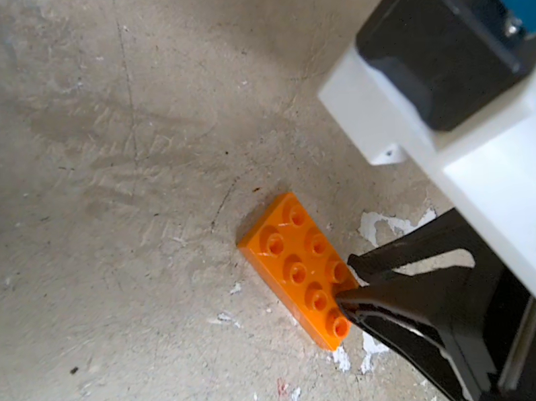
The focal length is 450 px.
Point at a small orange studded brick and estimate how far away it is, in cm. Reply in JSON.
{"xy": [292, 254], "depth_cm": 19.1}
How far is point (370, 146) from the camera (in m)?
0.118
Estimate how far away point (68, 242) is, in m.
0.152
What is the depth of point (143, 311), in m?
0.164
